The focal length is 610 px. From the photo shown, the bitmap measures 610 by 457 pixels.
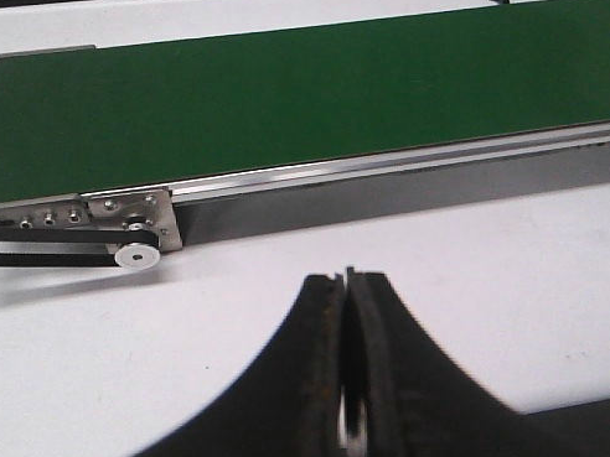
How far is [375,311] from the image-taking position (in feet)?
0.337

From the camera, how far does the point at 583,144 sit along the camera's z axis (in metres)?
0.422

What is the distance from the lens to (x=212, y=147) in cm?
41.0

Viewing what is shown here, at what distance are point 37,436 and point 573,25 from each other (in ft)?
1.568

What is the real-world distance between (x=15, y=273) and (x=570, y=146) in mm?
400

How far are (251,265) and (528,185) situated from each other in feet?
0.737

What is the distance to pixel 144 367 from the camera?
1.291 ft

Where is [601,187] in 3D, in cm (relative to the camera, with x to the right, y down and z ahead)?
(23.2, -3.2, 46.4)

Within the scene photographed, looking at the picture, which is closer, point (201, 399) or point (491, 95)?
point (201, 399)

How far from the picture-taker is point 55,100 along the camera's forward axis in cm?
44.3

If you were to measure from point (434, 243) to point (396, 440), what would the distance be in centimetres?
38.1

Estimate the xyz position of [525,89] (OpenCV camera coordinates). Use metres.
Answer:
(0.162, -0.102, 0.433)

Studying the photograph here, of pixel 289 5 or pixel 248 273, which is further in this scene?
pixel 289 5

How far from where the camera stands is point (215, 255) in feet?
1.448

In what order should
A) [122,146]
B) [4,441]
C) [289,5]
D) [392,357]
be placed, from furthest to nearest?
1. [289,5]
2. [122,146]
3. [4,441]
4. [392,357]

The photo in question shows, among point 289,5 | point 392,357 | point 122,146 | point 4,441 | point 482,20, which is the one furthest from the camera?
point 289,5

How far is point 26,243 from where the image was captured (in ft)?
1.292

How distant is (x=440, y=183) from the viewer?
18.69 inches

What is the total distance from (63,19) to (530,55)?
1.490 feet

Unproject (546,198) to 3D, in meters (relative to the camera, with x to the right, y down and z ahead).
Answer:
(0.186, -0.023, 0.460)

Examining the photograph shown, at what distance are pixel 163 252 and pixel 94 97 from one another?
12.2 cm

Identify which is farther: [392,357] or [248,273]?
[248,273]

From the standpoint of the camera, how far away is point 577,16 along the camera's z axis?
0.482m
